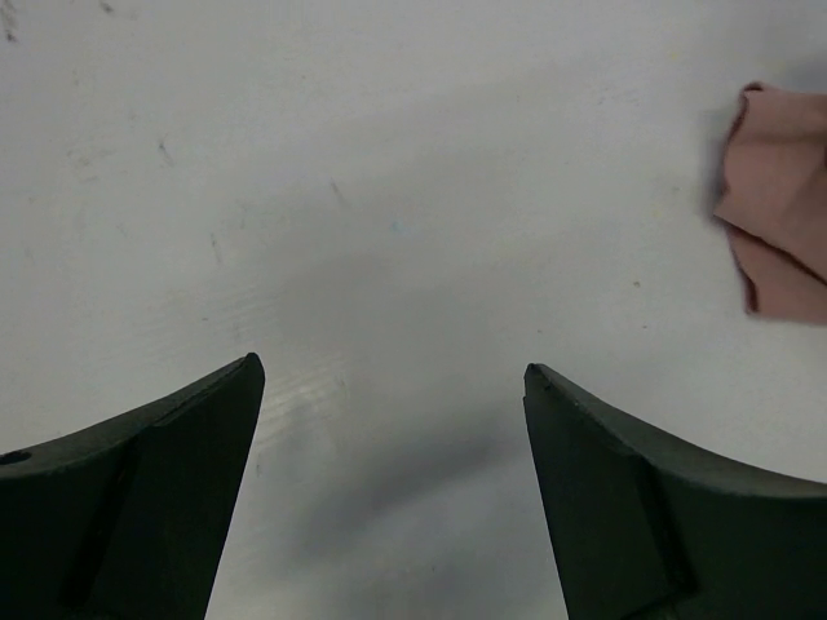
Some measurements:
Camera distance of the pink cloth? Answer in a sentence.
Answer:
Judging by eye, the pink cloth is 26.4 cm from the camera.
